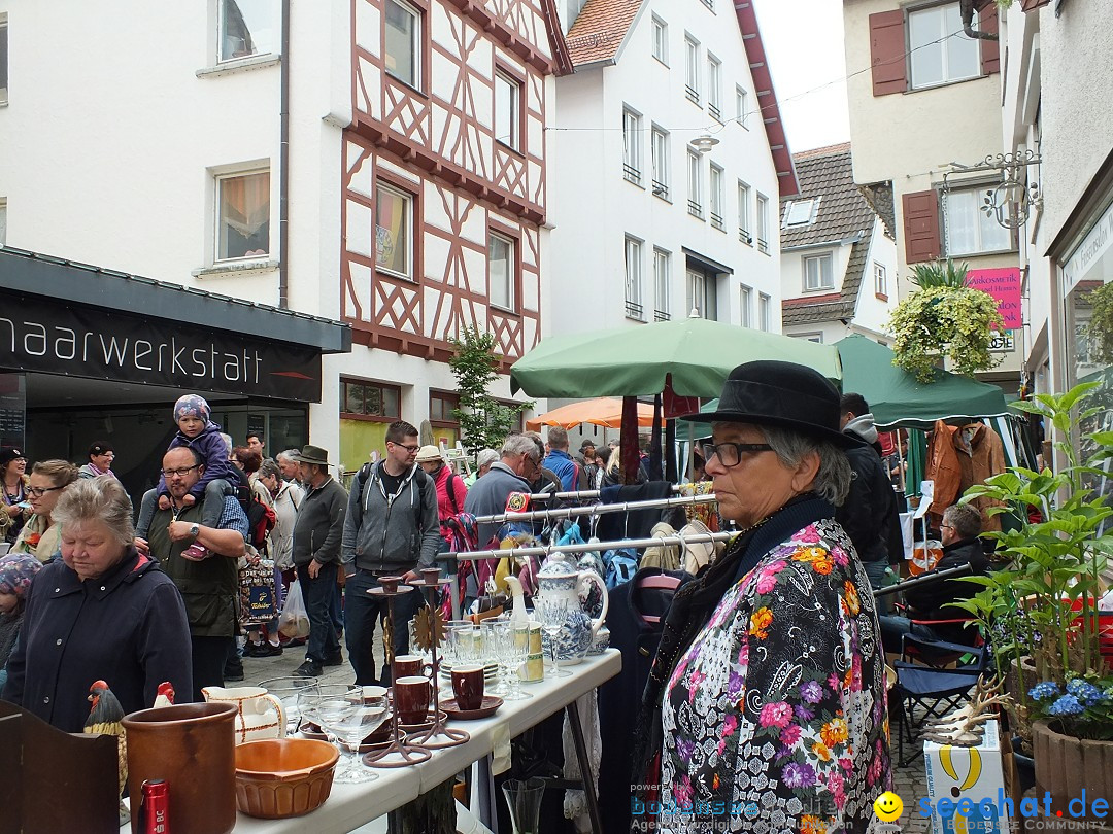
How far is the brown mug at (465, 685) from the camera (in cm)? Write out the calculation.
Opposite edges: (467, 666), (467, 710)
Physical span ≈ 14.1 cm
Span in pixels = 710 − 666 = 44 px
Focal length ≈ 1000 px
Distance = focal length × physical span ÷ span in pixels = 1000 × 14.1 ÷ 44 = 320.5 cm
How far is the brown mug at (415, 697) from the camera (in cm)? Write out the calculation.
Opposite edges: (412, 676), (412, 725)
Physical span ≈ 14.3 cm
Span in pixels = 725 − 676 = 49 px
Distance = focal length × physical span ÷ span in pixels = 1000 × 14.3 ÷ 49 = 291.8 cm
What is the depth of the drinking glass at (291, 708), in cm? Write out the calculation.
Opposite edges: (259, 685), (320, 685)
Physical span ≈ 17.2 cm
Span in pixels = 320 − 259 = 61 px
Distance = focal length × physical span ÷ span in pixels = 1000 × 17.2 ÷ 61 = 282.0 cm
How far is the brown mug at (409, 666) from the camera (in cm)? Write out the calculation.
Opposite edges: (394, 666), (424, 666)
Physical span ≈ 9.3 cm
Span in pixels = 424 − 394 = 30 px
Distance = focal length × physical span ÷ span in pixels = 1000 × 9.3 ÷ 30 = 310.0 cm
